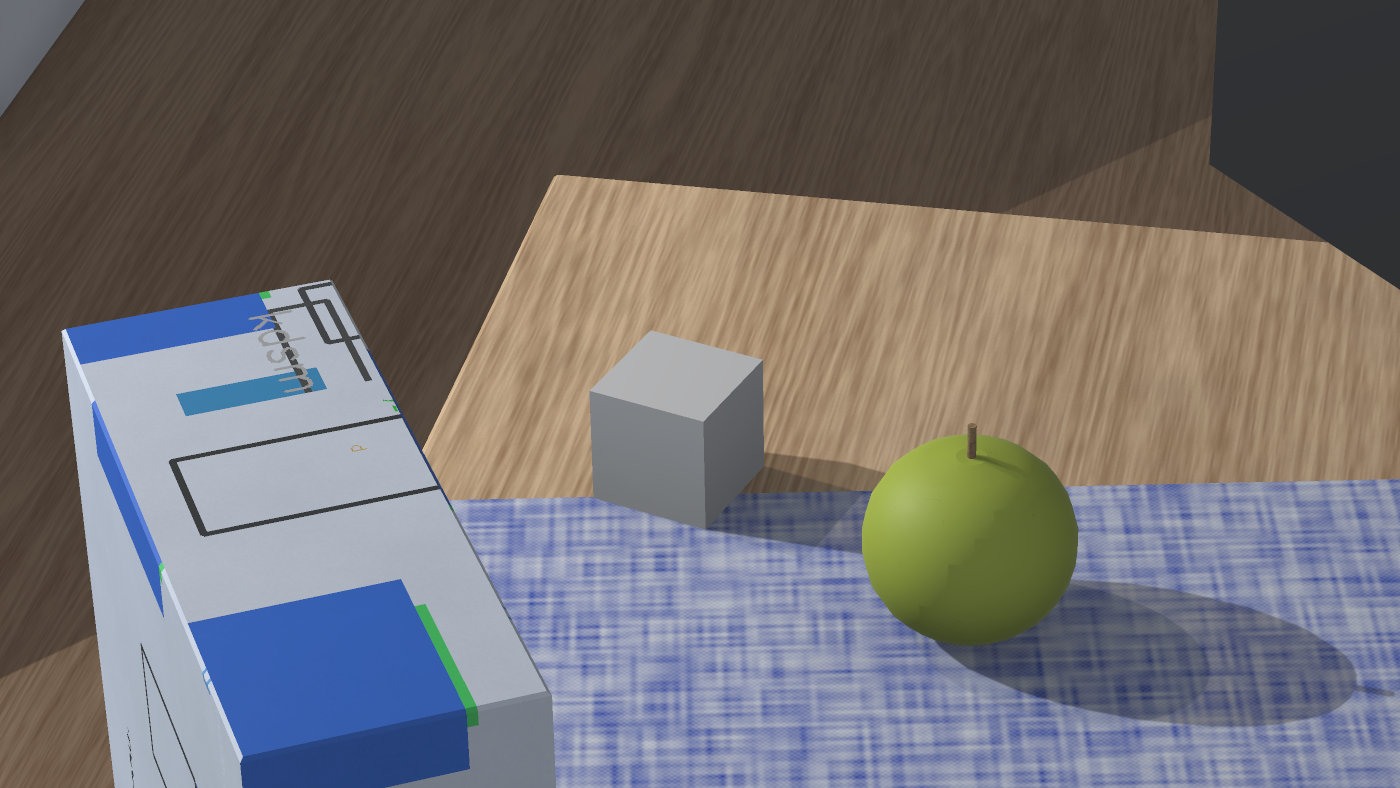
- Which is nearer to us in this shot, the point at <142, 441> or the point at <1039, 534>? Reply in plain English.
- Comparing how far the point at <142, 441> and the point at <1039, 534> are from the camera, the nearer is the point at <142, 441>.
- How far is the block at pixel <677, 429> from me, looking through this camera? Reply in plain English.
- The block at pixel <677, 429> has a depth from the camera of 47.5 in.
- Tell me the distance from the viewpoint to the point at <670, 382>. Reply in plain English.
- From the viewpoint of this photo, the point at <670, 382> is 48.0 in away.
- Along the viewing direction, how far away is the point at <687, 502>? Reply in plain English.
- The camera depth at the point at <687, 502> is 48.0 in.
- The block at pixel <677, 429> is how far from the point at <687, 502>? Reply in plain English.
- The block at pixel <677, 429> lies at a distance from the point at <687, 502> of about 1.0 in.
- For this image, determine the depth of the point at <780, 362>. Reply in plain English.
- From where the picture was taken, the point at <780, 362> is about 51.2 in away.
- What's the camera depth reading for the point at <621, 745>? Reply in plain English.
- The point at <621, 745> is at a depth of 44.6 in.
